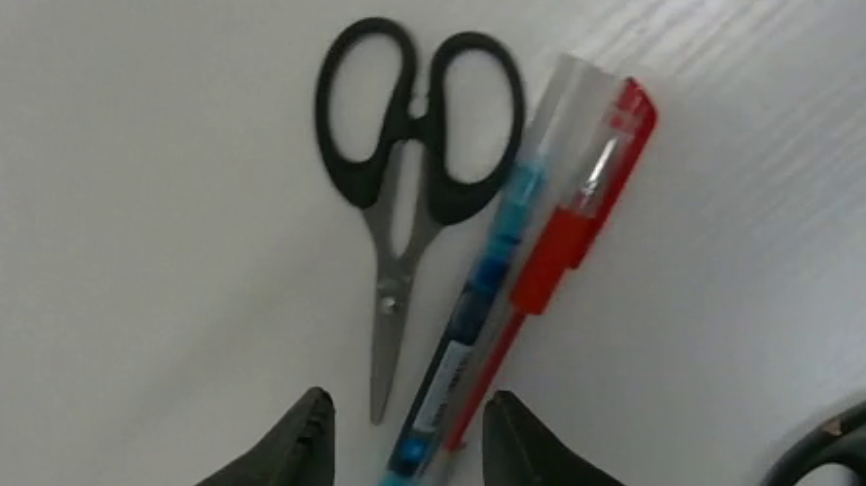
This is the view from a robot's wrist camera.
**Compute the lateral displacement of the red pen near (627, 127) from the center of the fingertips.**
right 0.057 m

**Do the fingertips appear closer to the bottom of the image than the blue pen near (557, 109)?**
yes

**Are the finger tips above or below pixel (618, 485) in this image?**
above

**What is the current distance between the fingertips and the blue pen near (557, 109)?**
0.097 m

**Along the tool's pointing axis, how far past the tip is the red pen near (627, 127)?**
0.080 m

